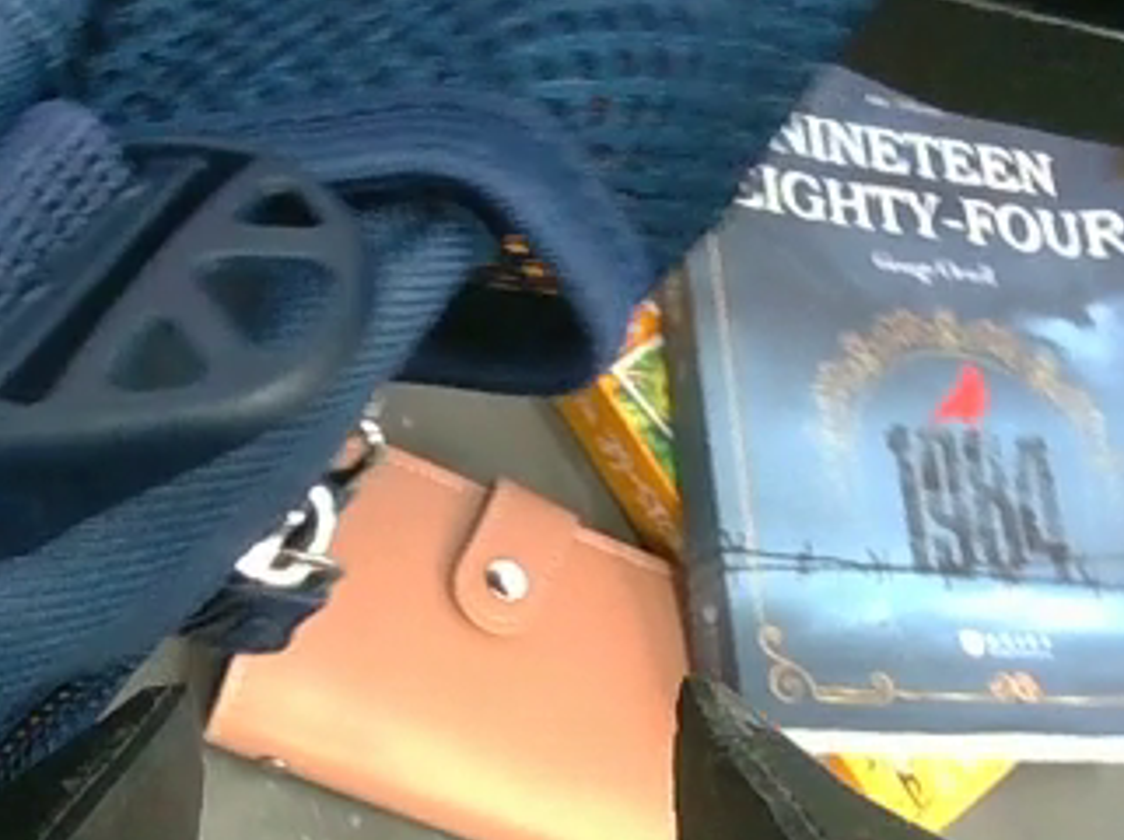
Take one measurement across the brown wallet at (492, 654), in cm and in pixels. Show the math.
Actual size ≈ 7.9 cm
Opposite edges: (428, 824), (551, 501)
Size in pixels = √((551 − 428)² + (824 − 501)²) = 346 px
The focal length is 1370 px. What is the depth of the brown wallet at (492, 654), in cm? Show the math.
Depth = focal length × actual size ÷ size in pixels = 1370 × 7.9 ÷ 346 = 31.3 cm
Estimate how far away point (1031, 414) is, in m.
0.345
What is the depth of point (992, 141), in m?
0.375
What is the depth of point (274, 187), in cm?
10.2
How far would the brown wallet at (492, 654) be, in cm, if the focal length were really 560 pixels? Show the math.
Depth = focal length × actual size ÷ size in pixels = 560 × 7.9 ÷ 346 = 12.8 cm
